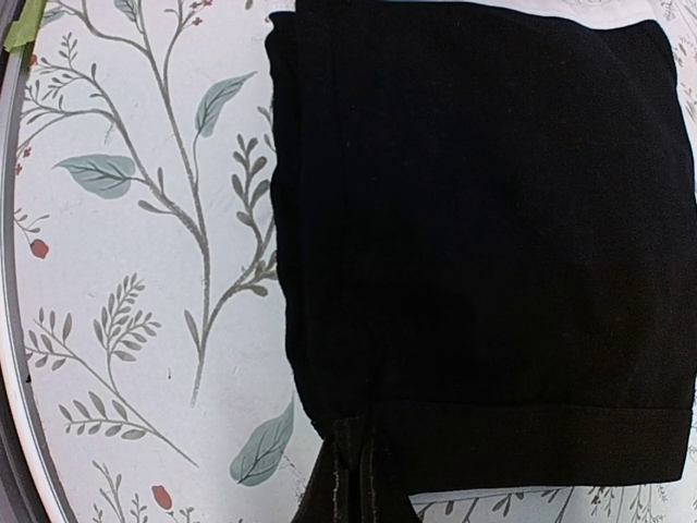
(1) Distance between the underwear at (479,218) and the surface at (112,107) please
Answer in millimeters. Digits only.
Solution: 127
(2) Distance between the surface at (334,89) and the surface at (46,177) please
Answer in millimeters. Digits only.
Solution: 103
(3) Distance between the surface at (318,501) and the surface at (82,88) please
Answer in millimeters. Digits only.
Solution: 149
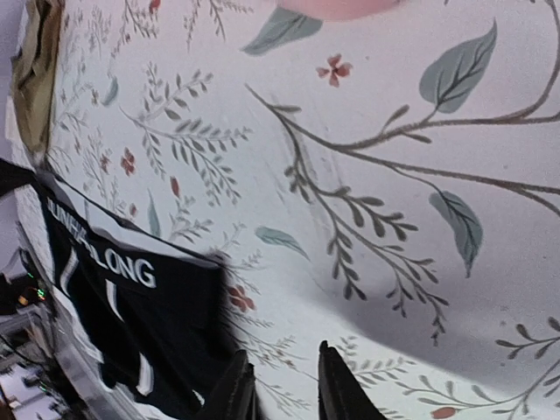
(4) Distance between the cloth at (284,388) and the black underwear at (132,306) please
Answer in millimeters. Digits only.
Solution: 126
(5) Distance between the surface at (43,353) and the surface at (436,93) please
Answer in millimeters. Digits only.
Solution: 1617
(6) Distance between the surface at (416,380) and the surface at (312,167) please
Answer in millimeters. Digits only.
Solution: 89
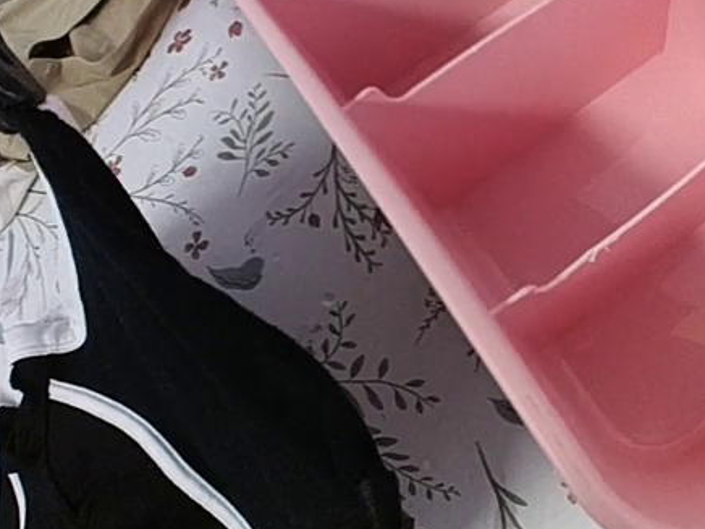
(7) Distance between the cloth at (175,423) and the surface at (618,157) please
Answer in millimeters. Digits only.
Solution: 185
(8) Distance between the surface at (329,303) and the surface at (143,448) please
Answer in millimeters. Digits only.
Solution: 97
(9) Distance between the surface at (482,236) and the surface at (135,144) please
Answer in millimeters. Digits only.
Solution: 191
